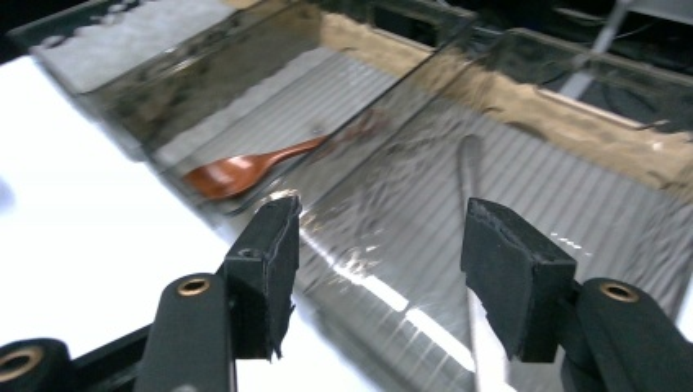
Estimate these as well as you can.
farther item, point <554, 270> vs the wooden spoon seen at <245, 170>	the wooden spoon seen at <245, 170>
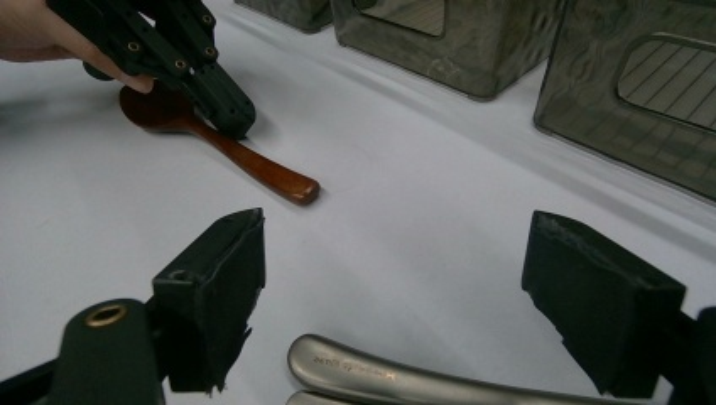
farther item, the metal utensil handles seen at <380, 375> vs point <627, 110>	point <627, 110>
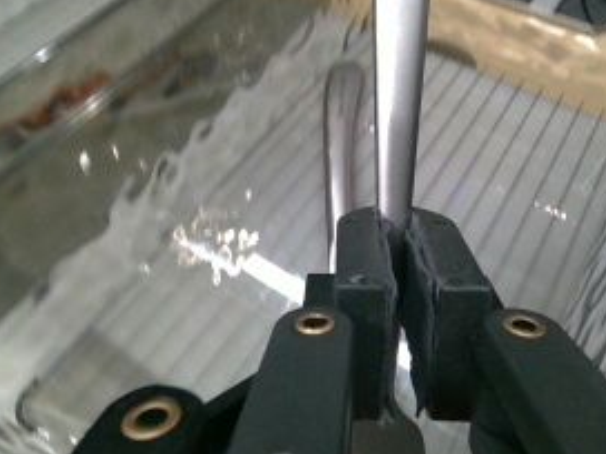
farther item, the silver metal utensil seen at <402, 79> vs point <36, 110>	point <36, 110>
